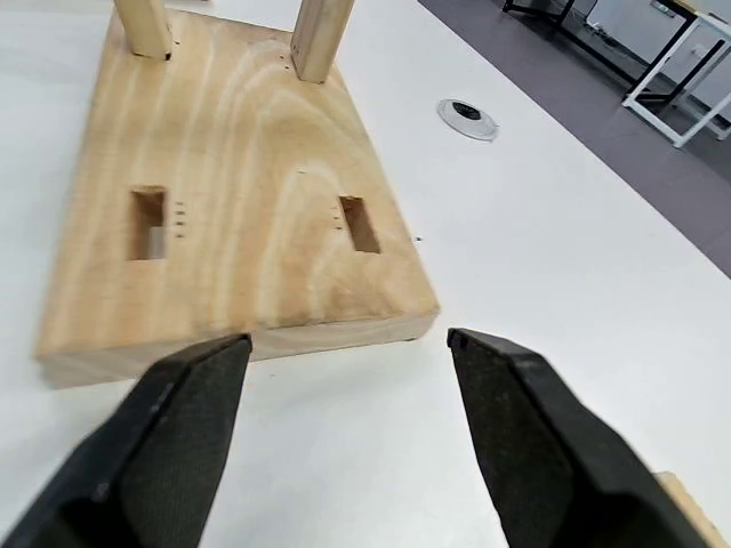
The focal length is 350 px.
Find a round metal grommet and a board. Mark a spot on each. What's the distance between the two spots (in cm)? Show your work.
Round metal grommet: pixel (465, 119), depth ≈ 35.1 cm
Board: pixel (234, 210), depth ≈ 15.3 cm
Gap across the image ≈ 21.5 cm
Depth gap = 35.1 − 15.3 = 19.8 cm
Total distance = √(gap across the image² + depth gap²) = √(21.5² + 19.8²) = 29.2 cm
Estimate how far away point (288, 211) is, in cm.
16.2
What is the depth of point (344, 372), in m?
0.16
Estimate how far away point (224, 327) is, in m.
0.13
